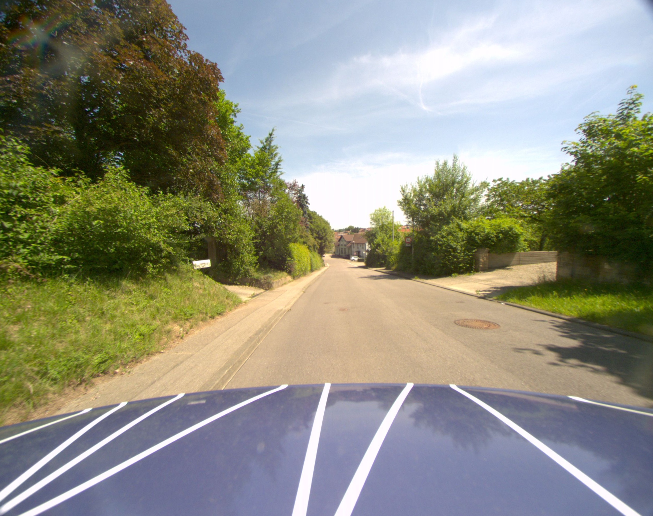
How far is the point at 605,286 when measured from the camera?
6.98 metres

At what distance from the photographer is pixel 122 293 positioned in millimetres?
4721

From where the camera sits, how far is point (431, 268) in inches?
631

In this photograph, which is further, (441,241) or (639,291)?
(441,241)

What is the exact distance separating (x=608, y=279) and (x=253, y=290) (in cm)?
1265

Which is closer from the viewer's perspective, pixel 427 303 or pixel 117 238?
pixel 117 238

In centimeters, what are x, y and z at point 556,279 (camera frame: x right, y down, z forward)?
(768, 71, 808)

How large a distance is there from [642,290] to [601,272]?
1.22 meters

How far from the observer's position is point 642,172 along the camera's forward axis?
6150 millimetres

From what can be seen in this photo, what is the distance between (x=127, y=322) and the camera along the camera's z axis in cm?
418

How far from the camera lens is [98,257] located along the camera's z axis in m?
4.45

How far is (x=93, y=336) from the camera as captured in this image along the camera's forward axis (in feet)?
11.4

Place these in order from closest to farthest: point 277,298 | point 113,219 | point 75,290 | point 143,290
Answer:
point 75,290
point 113,219
point 143,290
point 277,298

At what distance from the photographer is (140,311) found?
4575mm

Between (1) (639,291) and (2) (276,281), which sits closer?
(1) (639,291)

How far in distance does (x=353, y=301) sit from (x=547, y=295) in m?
5.93

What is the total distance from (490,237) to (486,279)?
3382 mm

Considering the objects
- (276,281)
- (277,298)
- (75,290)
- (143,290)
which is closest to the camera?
(75,290)

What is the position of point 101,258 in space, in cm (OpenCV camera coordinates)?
(-416, 1, 454)

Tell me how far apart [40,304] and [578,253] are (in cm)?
1293

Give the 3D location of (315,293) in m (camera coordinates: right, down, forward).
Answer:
(-0.57, 1.82, 12.53)

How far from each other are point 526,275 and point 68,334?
1571 centimetres

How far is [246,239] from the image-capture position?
12.2 meters
